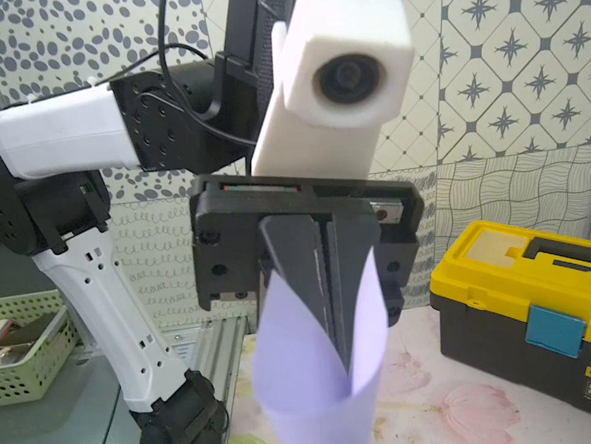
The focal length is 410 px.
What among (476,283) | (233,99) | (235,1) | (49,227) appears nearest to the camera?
(235,1)

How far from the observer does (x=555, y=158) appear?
71.7cm

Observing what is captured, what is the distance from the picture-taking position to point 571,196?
0.746 meters

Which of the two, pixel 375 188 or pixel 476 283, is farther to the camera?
pixel 476 283

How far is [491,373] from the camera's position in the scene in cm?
60.1

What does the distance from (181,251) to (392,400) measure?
1.492 feet

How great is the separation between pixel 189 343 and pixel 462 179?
595 mm

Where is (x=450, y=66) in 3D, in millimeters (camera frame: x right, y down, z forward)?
(256, -235, 654)

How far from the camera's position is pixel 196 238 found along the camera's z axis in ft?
0.532

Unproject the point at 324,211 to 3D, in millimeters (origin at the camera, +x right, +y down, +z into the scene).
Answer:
(12, -4, 160)

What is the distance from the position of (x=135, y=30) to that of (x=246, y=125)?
0.474 m

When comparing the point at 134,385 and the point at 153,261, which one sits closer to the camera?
the point at 134,385

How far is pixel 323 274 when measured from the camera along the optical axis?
14.3 centimetres

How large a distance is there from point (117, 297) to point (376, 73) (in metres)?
0.418

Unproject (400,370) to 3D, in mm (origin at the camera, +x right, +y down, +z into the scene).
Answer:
(176, 231, 646)

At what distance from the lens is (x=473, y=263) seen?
564mm

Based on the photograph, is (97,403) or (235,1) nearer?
(235,1)

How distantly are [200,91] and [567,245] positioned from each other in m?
0.560

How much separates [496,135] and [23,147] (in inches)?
26.53

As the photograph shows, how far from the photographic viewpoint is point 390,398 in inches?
23.70

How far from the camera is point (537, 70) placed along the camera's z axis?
658mm

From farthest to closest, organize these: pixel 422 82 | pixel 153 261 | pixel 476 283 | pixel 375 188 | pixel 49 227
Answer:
pixel 153 261 → pixel 422 82 → pixel 476 283 → pixel 49 227 → pixel 375 188

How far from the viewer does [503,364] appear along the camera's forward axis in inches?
22.60
